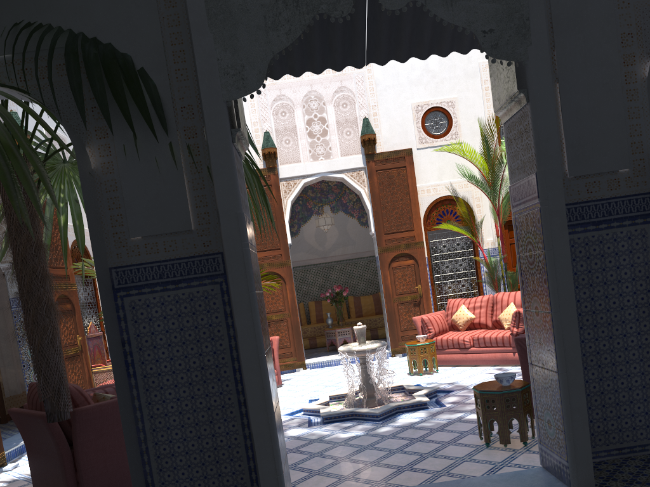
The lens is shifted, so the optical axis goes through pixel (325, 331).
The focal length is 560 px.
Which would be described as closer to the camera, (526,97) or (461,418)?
(526,97)

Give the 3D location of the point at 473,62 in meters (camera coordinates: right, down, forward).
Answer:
(1.80, -3.28, 6.77)

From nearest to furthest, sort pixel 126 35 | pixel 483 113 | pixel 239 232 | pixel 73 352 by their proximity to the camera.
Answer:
pixel 239 232 < pixel 126 35 < pixel 73 352 < pixel 483 113

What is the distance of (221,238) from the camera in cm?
230

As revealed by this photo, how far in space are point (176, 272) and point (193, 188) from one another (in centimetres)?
35

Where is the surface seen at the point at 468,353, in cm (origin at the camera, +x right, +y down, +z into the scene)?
(145, 23, 563)

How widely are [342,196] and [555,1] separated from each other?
4.95 meters

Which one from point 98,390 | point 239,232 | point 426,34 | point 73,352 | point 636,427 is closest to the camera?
point 239,232

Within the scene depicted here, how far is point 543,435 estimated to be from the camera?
2314mm

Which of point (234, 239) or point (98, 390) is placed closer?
point (234, 239)

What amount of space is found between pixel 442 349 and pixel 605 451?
3453 millimetres

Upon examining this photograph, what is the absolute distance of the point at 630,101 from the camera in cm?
229

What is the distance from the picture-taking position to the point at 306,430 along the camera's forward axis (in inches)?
156

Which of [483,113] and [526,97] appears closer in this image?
[526,97]

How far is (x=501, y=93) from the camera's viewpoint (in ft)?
7.10

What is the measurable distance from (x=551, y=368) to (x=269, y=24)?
163 centimetres

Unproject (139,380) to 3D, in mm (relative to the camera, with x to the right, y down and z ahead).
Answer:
(-776, 204, 2322)

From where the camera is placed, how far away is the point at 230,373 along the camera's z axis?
233 cm

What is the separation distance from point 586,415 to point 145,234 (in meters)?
1.86

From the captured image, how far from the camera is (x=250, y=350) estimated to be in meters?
2.04

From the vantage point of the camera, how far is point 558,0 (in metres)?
2.24

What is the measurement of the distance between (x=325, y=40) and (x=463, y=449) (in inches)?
89.5

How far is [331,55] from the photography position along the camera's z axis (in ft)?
9.46
